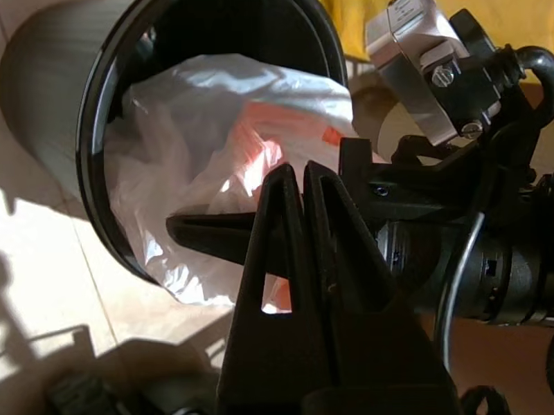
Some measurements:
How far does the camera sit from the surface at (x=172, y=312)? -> Approximately 69 centimetres.
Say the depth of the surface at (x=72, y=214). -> Approximately 53 centimetres.
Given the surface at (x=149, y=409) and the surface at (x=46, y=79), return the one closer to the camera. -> The surface at (x=46, y=79).
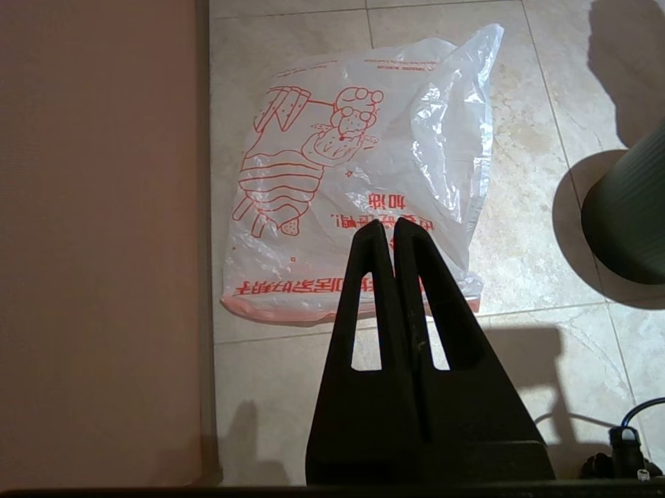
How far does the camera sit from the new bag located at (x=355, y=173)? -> Approximately 61 centimetres.
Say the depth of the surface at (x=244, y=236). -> Approximately 71 centimetres.
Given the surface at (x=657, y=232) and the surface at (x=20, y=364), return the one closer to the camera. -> The surface at (x=20, y=364).
